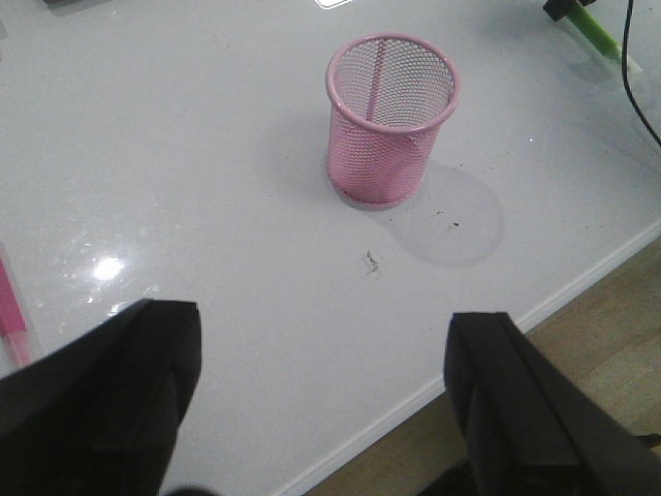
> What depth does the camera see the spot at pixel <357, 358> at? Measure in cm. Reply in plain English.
Approximately 34.7 centimeters.
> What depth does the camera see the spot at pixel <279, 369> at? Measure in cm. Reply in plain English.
Approximately 34.1 centimeters.
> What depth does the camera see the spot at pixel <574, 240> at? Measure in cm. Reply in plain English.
Approximately 39.8 centimeters.
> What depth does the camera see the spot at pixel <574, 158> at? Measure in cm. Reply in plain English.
Approximately 43.7 centimeters.
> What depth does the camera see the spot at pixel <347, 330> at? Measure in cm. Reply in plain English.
Approximately 35.6 centimeters.
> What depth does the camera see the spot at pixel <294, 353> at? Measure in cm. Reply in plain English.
Approximately 34.7 centimeters.
